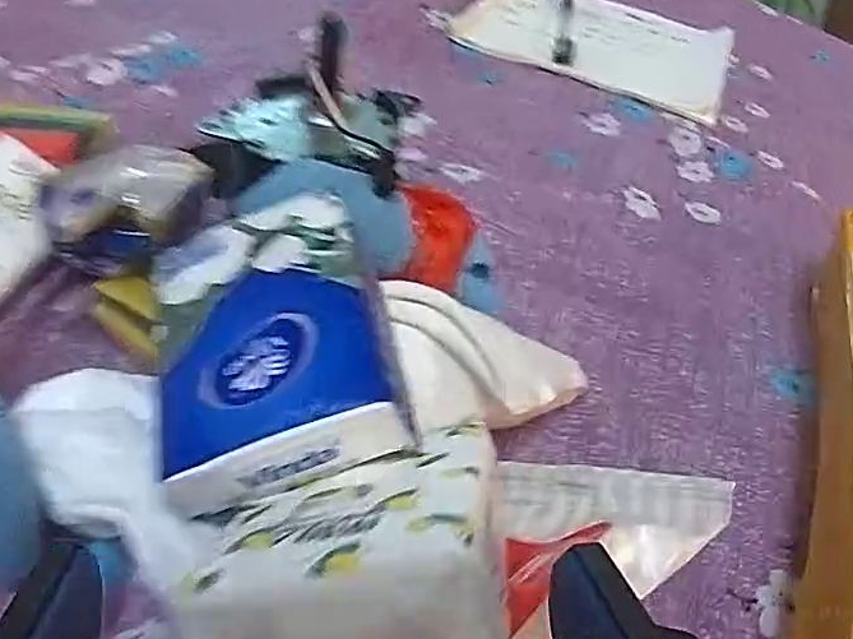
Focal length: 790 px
If the robot kept only the left half of the image, would the tissue pack seen at (273, 352) still be visible?
(A) no
(B) yes
Answer: B
If the photo were mistakenly rotated 180 degrees and then flipped top-to-bottom, which side of centre would the tissue pack seen at (273, 352) be on, right or left?
(A) left
(B) right
Answer: B
